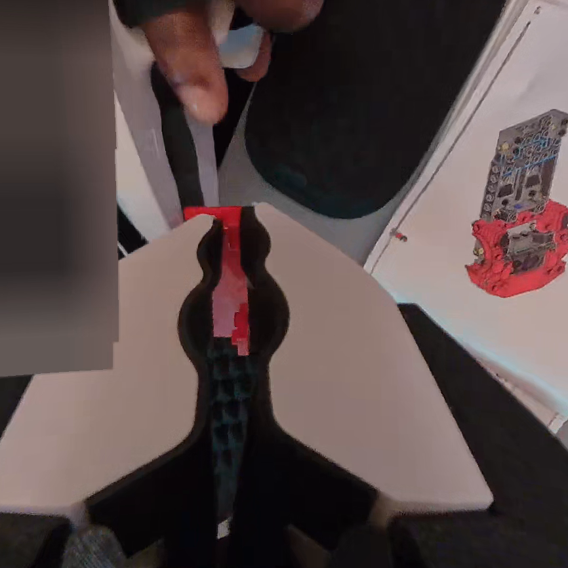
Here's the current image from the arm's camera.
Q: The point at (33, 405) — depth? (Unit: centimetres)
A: 7.5 cm
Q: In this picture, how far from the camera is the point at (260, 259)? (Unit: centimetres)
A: 10.9 cm
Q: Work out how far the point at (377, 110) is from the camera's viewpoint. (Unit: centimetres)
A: 30.4 cm
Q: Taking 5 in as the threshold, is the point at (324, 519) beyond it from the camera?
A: No
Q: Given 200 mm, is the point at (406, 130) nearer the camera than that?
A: No
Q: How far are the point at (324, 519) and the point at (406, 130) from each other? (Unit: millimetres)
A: 267 mm
